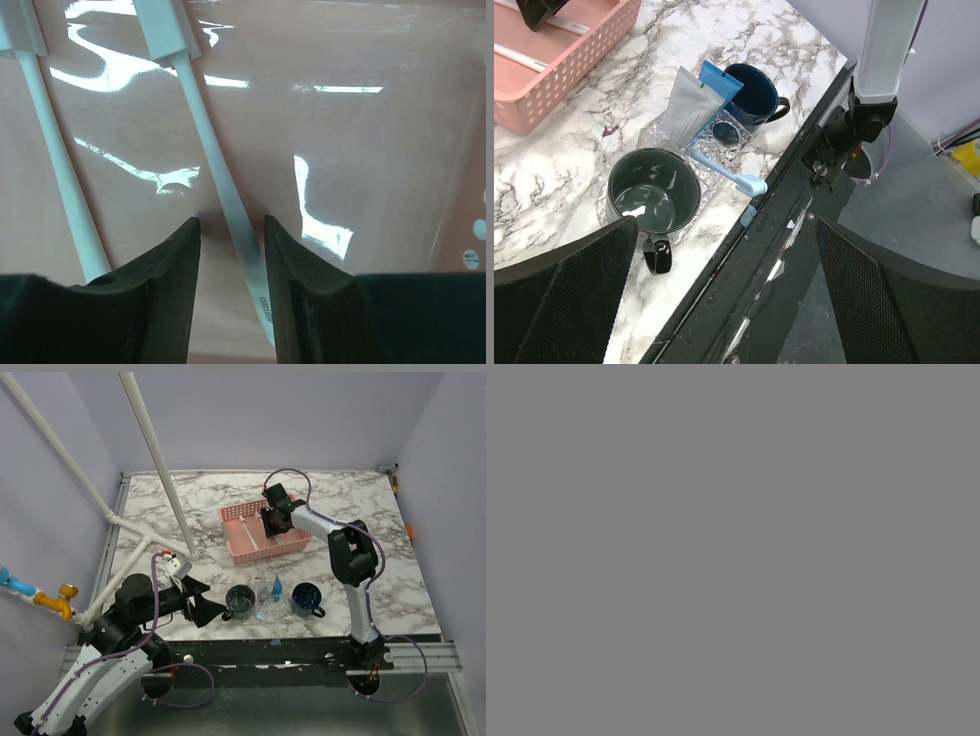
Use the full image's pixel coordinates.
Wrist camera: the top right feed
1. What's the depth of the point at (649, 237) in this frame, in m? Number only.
0.283
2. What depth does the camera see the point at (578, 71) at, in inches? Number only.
14.8
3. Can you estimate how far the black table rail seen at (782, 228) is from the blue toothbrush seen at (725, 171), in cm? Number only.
17.2
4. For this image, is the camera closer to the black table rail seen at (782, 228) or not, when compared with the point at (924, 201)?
Yep
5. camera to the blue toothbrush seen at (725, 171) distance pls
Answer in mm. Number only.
324
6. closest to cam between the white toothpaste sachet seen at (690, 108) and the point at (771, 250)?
white toothpaste sachet seen at (690, 108)
